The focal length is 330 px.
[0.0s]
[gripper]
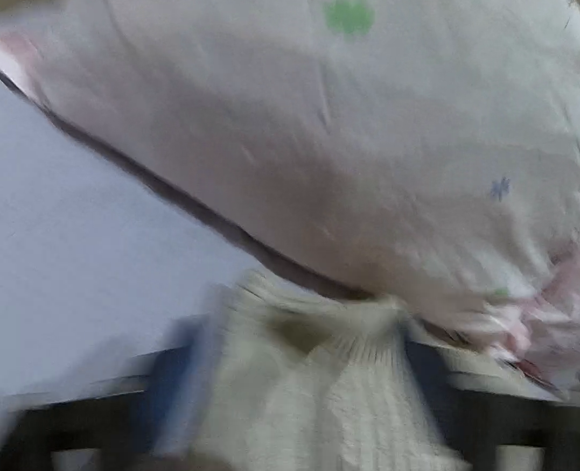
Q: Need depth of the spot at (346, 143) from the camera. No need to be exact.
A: About 14 centimetres.
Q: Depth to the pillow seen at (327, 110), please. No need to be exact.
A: About 14 centimetres.
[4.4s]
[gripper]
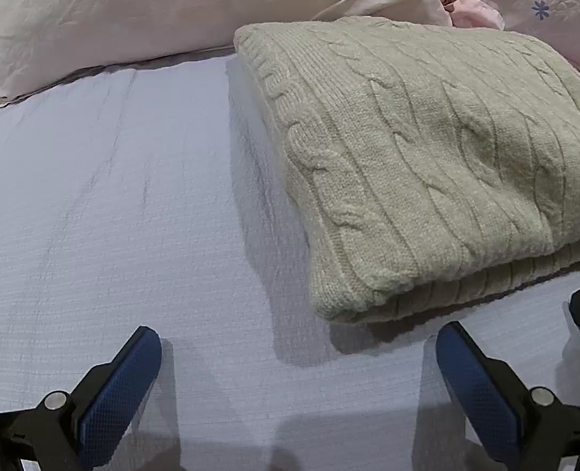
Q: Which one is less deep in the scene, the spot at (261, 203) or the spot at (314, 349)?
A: The spot at (314, 349).
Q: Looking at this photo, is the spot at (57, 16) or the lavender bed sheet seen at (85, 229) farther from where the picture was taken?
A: The spot at (57, 16).
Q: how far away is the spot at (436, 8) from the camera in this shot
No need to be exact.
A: About 23 centimetres.
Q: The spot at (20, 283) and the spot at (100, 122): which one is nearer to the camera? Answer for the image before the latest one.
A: The spot at (20, 283).
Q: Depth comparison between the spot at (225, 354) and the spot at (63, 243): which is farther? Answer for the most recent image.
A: The spot at (63, 243).
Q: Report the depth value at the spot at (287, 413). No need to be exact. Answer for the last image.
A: About 9 centimetres.
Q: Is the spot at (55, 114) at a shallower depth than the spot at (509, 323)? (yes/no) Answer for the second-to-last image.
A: Yes.
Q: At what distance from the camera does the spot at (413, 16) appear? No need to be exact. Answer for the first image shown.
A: About 11 centimetres.
